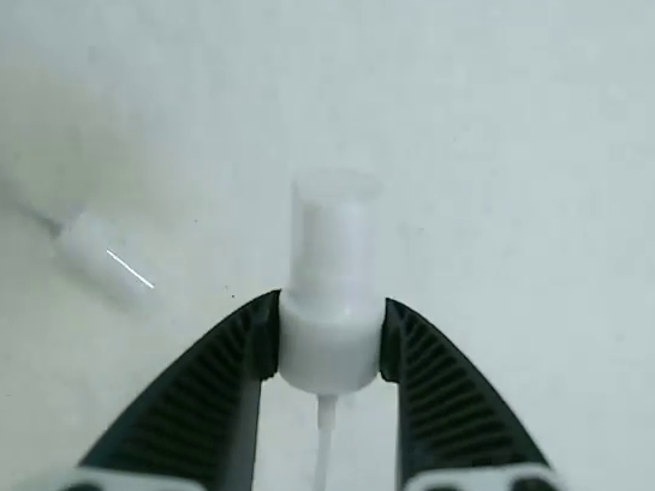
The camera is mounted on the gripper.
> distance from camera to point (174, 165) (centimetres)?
25.3
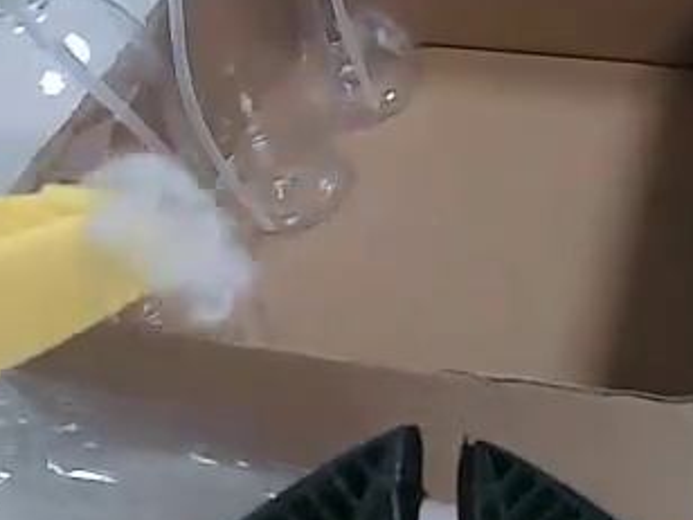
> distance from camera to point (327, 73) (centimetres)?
29.7
